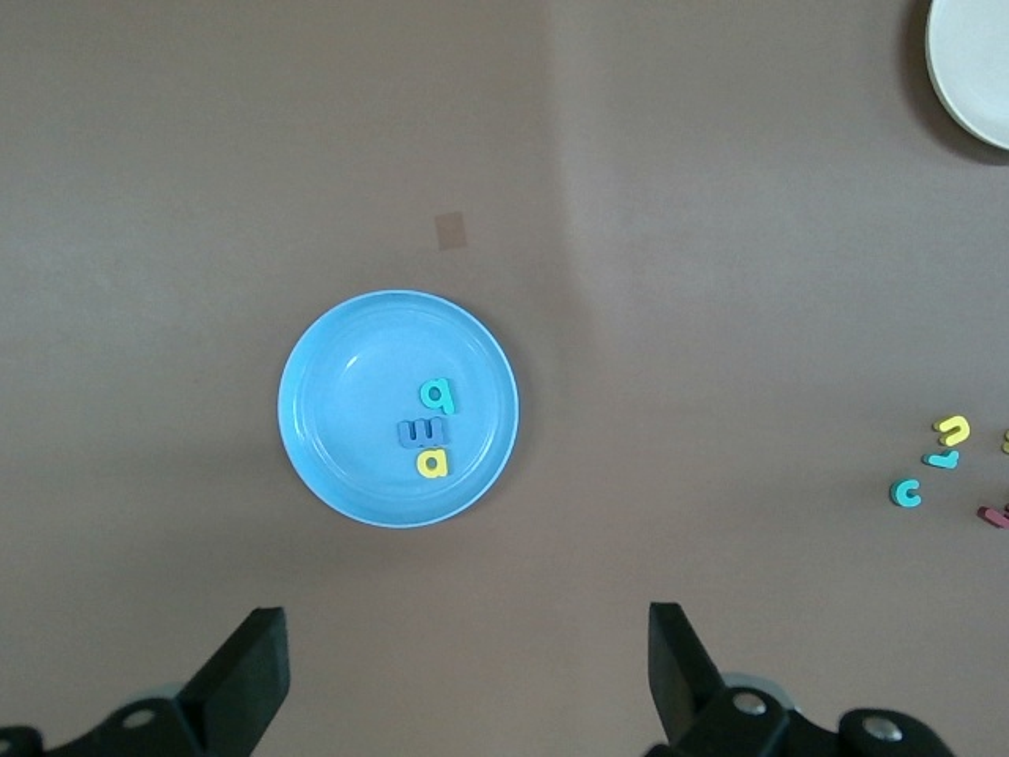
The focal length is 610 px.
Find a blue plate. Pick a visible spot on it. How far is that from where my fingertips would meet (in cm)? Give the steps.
Where the fingertips would meet: at (471, 616), depth ≈ 16.4 cm
Blue plate: at (398, 406), depth ≈ 52.4 cm
Forward = object depth - fingertip depth = 52.4 - 16.4 = 36.0 cm
Right of the fingertips ≈ -8.5 cm
Down from the fingertips ≈ -4.5 cm
Distance = sqrt(forward^2 + right^2 + down^2) = sqrt(36.0^2 + (-8.5)^2 + (-4.5)^2) = 37.3 cm
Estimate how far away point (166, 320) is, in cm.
51.8
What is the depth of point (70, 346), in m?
0.519
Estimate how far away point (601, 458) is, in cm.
53.6
